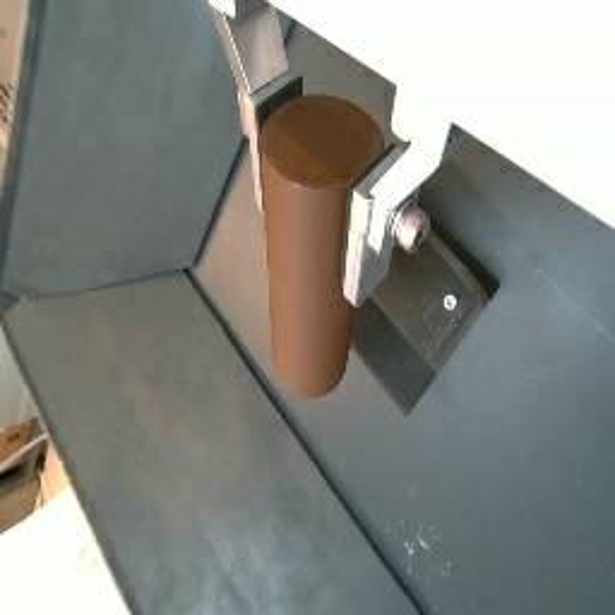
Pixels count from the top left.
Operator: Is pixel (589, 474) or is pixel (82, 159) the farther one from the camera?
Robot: Between pixel (589, 474) and pixel (82, 159), the more distant from the lens is pixel (82, 159).
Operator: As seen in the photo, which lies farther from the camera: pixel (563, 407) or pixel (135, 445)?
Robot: Comparing pixel (135, 445) and pixel (563, 407), the more distant object is pixel (135, 445).
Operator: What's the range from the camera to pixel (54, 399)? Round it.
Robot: The range from the camera to pixel (54, 399) is 43 cm.
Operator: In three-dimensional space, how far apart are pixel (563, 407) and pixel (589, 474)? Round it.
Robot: distance from pixel (563, 407) to pixel (589, 474) is roughly 4 cm
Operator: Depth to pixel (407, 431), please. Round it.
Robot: The depth of pixel (407, 431) is 36 cm.
